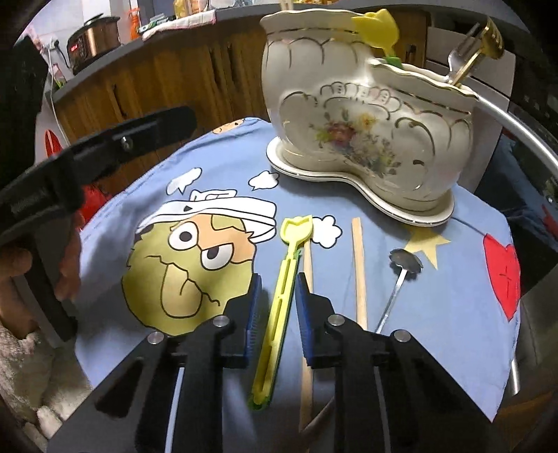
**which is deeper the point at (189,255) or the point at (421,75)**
The point at (189,255)

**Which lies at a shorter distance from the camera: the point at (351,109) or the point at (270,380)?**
The point at (270,380)

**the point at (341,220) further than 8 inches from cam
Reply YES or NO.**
NO

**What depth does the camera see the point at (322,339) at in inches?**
2.8 inches

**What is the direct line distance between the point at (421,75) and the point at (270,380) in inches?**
7.2 inches

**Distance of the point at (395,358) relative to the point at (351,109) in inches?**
5.4 inches

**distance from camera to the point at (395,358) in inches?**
2.2 inches

